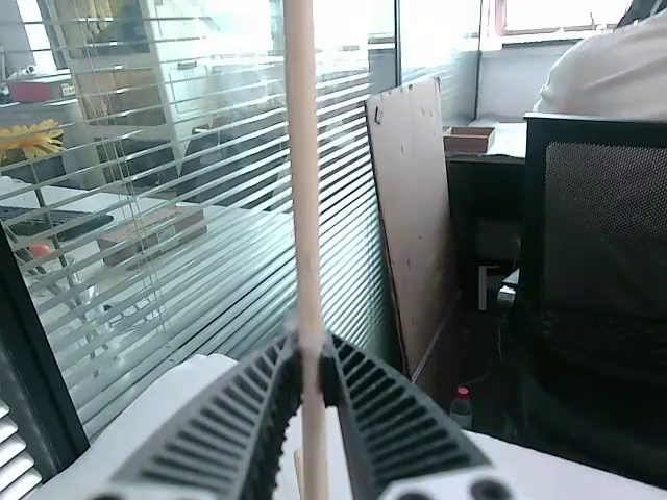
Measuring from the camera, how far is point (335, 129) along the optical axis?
0.91 metres

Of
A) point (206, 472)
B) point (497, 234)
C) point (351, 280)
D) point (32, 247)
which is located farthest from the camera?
point (497, 234)

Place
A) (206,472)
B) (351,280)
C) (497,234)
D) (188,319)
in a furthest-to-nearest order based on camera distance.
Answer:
(497,234) > (351,280) > (188,319) > (206,472)

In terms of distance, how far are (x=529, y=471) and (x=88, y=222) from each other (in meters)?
0.48

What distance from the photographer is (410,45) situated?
3.859 ft

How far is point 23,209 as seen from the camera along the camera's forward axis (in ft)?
1.44

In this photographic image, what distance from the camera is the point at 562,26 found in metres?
1.68

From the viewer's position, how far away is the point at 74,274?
487mm

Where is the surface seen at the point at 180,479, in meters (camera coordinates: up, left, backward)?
(-0.040, 0.024, -0.082)

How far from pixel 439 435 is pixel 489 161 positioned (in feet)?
4.59

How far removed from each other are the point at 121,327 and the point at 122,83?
0.27 m

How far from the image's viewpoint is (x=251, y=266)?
28.62 inches

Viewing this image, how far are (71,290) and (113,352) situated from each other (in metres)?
0.09

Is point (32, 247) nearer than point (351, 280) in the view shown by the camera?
Yes

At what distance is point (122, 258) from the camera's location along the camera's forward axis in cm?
53.4

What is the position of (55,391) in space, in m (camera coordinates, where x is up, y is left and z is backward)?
(-0.137, 0.250, -0.445)

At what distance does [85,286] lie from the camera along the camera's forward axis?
1.636ft

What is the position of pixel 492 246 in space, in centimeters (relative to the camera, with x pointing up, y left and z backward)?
(-0.5, -59.3, -166.4)

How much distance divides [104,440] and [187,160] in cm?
32.9

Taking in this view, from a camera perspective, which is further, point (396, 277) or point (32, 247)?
point (396, 277)

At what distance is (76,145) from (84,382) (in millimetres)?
246

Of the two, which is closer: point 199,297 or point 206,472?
point 206,472

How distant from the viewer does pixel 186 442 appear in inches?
3.54
